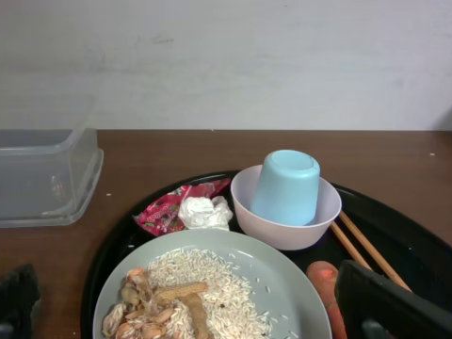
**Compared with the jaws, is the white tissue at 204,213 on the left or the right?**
Right

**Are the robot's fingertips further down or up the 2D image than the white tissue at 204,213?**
Down

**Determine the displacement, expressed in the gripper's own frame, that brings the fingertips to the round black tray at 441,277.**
Right 24.8 centimeters / down 15.4 centimeters / forward 15.1 centimeters

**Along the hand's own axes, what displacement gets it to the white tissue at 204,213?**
Right 1.7 centimeters / down 12.4 centimeters / forward 21.9 centimeters

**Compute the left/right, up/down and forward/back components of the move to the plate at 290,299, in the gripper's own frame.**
Right 9.1 centimeters / down 15.5 centimeters / forward 12.5 centimeters

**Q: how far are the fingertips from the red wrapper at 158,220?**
26.8 centimeters

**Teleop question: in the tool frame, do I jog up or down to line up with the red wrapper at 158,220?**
Down

